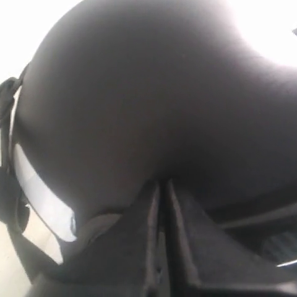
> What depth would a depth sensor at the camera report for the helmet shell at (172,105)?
around 12.8 cm
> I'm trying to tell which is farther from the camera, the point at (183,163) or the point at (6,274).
the point at (6,274)
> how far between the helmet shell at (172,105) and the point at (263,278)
around 8.5 cm
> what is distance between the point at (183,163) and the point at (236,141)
around 2.4 cm
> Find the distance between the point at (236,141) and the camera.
around 12.4 cm
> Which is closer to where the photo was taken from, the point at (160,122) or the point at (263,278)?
the point at (263,278)
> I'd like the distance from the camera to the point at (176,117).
around 12.7 cm
